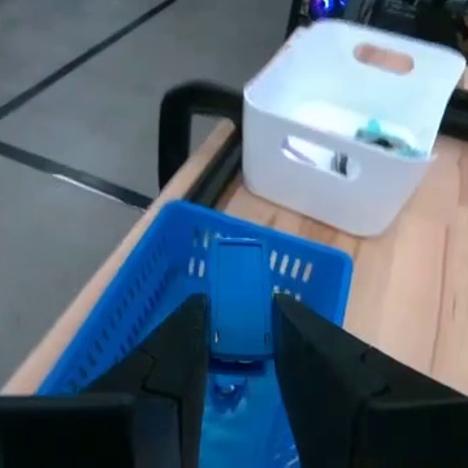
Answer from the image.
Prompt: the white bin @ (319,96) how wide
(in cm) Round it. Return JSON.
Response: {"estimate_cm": 15}

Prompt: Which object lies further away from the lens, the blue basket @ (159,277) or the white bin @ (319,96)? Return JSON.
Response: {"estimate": "white bin"}

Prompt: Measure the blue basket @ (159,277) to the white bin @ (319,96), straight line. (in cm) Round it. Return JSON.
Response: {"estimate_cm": 28}

